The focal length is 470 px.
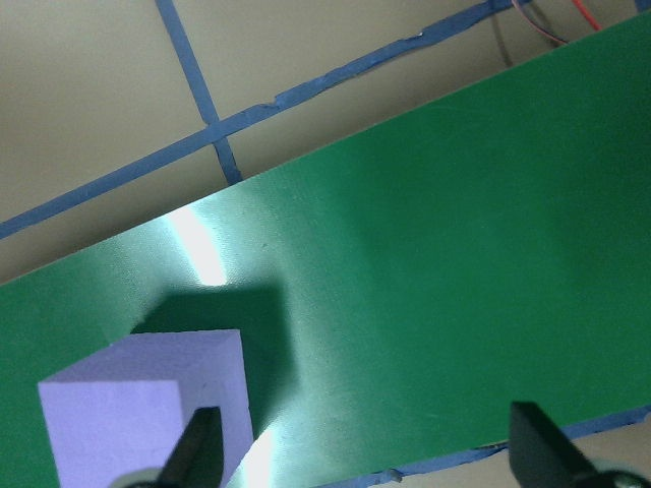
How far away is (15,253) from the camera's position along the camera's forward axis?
32.4cm

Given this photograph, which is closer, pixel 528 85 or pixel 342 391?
pixel 528 85

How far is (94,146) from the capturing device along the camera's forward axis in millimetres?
300

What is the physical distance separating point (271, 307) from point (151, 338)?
61 mm

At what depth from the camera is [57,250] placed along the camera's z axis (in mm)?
317

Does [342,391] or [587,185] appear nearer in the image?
[587,185]

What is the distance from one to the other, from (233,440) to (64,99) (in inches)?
9.35

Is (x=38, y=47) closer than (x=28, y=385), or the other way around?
(x=28, y=385)

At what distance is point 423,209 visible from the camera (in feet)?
0.660

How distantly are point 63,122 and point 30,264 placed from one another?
10.2 cm

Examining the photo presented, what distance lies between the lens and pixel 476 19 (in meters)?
0.248

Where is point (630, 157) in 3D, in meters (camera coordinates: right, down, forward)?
(0.118, -0.034, 0.184)

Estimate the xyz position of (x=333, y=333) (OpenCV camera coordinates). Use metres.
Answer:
(0.002, 0.042, 0.217)

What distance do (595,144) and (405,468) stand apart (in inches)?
8.65

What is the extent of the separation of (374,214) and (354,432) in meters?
0.103

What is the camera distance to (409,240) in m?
0.204

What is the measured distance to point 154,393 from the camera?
0.177 m

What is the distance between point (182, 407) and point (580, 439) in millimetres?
231

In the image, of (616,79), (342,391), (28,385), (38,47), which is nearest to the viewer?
(616,79)

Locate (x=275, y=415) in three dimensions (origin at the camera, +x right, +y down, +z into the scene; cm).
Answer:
(-2.6, 8.3, 22.8)

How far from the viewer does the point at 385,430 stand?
21.8 centimetres

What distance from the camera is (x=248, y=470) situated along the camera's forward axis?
0.234 meters

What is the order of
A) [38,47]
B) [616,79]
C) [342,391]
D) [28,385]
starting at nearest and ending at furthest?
[616,79]
[342,391]
[28,385]
[38,47]
